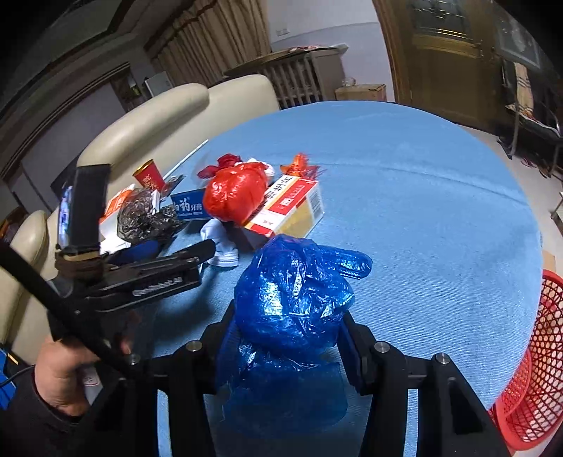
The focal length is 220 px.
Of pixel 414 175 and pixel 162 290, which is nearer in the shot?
pixel 162 290

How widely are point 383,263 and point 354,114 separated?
0.445 meters

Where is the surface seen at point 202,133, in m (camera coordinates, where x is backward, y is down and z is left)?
(-0.661, -0.409, 0.297)

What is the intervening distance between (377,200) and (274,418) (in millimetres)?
231

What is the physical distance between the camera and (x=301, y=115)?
53.3cm

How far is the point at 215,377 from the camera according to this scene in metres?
0.064

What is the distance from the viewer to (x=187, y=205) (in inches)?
9.95

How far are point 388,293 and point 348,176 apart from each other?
0.585 feet

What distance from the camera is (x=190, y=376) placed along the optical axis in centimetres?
5.8

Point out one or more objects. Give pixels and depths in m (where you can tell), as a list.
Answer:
- crumpled blue plastic bag (291,302): 0.094 m
- red mesh basket (528,379)
- blue tablecloth (422,196): 0.212 m

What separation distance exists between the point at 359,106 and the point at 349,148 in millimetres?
296

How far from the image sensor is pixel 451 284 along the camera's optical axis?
0.141 m

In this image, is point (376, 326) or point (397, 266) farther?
point (397, 266)

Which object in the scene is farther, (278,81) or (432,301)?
(278,81)

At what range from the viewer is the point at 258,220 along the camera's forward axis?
0.625 feet

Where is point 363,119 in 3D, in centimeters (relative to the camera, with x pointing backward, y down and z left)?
(-41.1, -29.5, -18.2)

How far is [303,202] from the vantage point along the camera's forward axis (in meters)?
0.199

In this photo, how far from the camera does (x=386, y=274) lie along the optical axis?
0.557 feet
